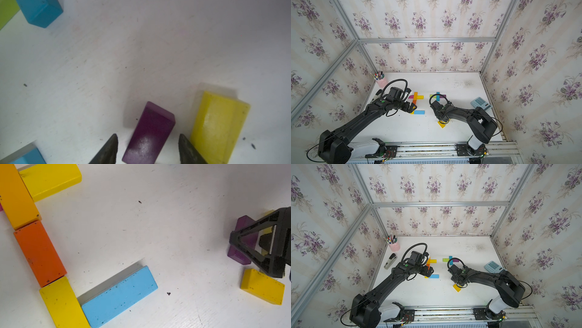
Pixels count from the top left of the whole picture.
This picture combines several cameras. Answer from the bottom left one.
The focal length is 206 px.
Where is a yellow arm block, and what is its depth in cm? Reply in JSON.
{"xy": [51, 176], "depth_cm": 22.7}
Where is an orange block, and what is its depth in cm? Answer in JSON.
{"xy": [40, 252], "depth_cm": 21.4}
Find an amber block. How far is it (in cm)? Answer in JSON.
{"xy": [5, 182], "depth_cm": 21.4}
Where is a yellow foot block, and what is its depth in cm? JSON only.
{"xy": [66, 309], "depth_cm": 21.2}
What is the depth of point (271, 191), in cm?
32.5
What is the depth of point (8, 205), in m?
0.21
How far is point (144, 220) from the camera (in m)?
0.26
